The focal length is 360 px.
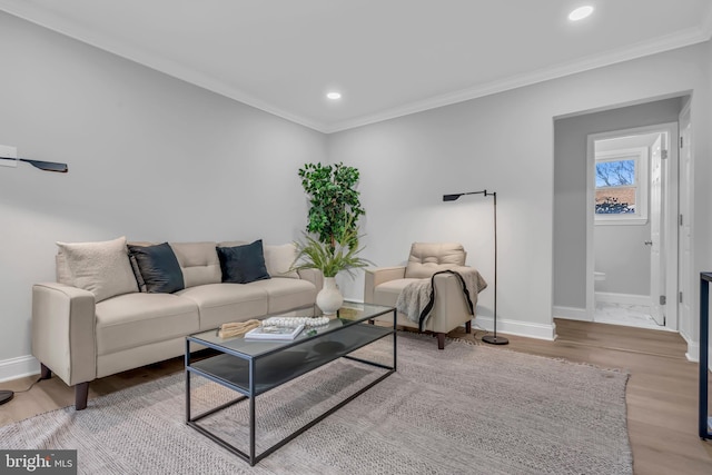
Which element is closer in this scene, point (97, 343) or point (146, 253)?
point (97, 343)

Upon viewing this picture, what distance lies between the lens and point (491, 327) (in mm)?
3785

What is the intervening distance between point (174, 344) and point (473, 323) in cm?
289

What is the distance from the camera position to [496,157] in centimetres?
377

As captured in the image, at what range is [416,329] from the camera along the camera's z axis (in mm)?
3703

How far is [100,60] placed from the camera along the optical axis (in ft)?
9.57

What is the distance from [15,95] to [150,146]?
0.92m

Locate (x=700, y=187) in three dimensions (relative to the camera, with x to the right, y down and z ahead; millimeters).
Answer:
(2683, -390, 2805)

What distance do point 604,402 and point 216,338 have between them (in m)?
2.24

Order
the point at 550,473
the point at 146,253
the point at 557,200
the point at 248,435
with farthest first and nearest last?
the point at 557,200 > the point at 146,253 > the point at 248,435 > the point at 550,473

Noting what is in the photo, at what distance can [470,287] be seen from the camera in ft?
11.0

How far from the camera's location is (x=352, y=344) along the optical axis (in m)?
2.31

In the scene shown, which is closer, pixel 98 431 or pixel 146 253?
pixel 98 431

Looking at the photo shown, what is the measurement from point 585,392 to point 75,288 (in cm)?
320

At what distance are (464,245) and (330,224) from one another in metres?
1.68

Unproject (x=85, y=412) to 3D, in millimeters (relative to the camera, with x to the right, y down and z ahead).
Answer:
(-1496, 965, 1988)

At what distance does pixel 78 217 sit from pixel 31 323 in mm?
812

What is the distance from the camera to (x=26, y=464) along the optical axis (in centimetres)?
155

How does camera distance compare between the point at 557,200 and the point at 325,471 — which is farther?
the point at 557,200

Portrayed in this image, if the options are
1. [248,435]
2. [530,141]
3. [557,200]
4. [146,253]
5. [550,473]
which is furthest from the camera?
[557,200]

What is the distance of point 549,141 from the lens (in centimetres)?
346

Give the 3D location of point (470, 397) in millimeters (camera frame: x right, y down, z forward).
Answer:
(688, 967, 2172)

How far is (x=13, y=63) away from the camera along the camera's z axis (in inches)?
98.1
